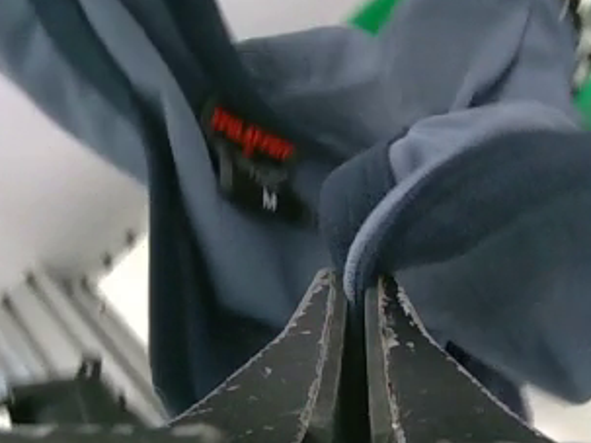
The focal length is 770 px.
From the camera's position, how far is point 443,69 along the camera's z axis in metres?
0.550

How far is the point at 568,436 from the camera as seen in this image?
46.5 cm

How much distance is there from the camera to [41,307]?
0.753 metres

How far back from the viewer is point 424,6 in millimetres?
584

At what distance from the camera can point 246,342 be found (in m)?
0.224

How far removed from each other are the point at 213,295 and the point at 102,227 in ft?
1.936

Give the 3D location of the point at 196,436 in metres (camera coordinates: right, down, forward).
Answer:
(-0.004, 0.010, 0.036)

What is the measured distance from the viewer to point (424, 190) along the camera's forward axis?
145 millimetres

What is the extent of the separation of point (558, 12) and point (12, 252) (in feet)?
1.756

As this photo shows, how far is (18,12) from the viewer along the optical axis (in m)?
0.214

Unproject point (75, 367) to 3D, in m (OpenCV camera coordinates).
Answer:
(-0.188, 0.126, 0.690)

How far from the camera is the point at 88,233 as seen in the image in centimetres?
78.6

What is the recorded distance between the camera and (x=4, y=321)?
0.761 metres

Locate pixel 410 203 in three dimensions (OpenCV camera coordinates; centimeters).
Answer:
(2.2, -0.3, 14.2)

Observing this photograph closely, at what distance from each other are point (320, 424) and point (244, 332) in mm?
146

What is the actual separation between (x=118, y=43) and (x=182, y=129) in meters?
0.028

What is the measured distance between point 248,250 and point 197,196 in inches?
0.83
